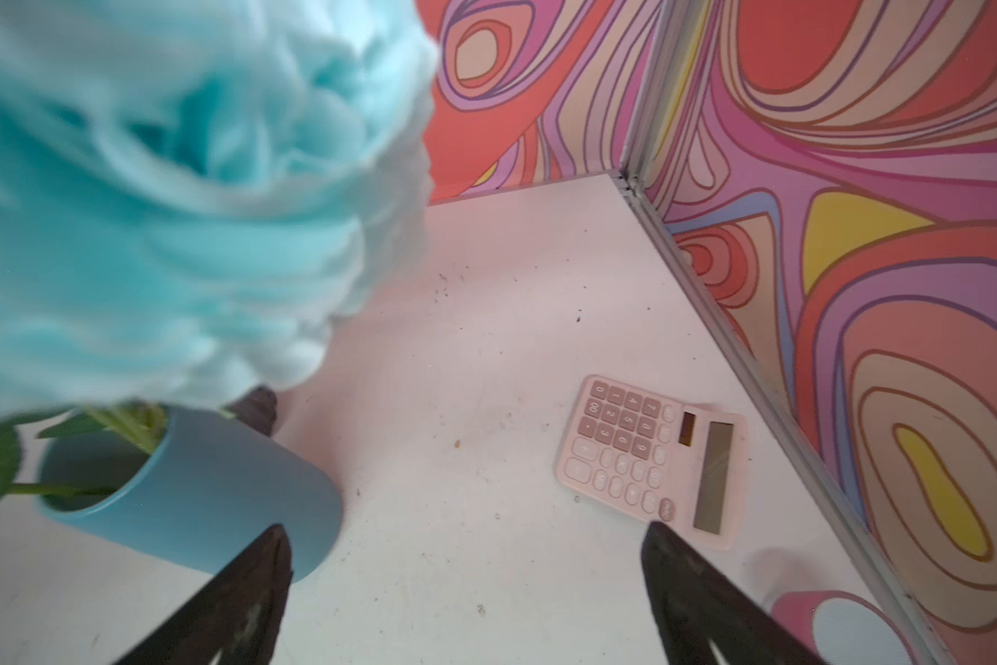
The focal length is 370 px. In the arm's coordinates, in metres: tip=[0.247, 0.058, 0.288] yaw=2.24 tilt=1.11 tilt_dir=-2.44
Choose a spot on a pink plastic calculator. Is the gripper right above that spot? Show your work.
Pink plastic calculator: at (658, 460)
Spot straight below the gripper: (486, 604)
Offset right in the picture ~ 0.162 m
Offset up in the picture ~ 0.102 m
Picture right, in the arm's axes = (cos(yaw), sin(yaw)) = (cos(2.24), sin(2.24)) = (-0.620, 0.784)
Picture up, in the arm's axes = (-sin(yaw), cos(yaw)) = (-0.784, -0.620)
Move = offset right * picture right + offset up * picture up = 0.162 * (-0.620, 0.784) + 0.102 * (-0.784, -0.620) = (-0.180, 0.064) m
Goal = tip + move = (0.247, 0.058) + (-0.180, 0.064) = (0.067, 0.122) m
Length of the move = sqrt((-0.180)**2 + 0.064**2) = 0.191 m
Lined up (within 0.02 m)? 0.191 >= 0.02, so no
